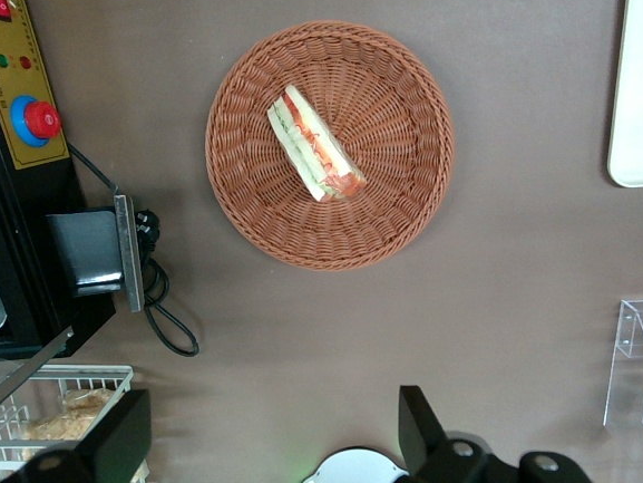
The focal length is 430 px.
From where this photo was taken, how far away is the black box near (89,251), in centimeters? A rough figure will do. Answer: From the viewpoint of this photo, the black box near (89,251) is 54 cm away.
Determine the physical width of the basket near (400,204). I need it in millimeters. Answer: The span of the basket near (400,204) from edge to edge is 290 mm.
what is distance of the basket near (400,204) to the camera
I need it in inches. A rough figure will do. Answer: From the viewpoint of this photo, the basket near (400,204) is 22 in away.
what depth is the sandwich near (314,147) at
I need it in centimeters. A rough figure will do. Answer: The sandwich near (314,147) appears at a camera distance of 46 cm.
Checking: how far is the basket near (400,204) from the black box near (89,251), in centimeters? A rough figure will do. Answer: The segment joining the basket near (400,204) and the black box near (89,251) has a length of 40 cm.
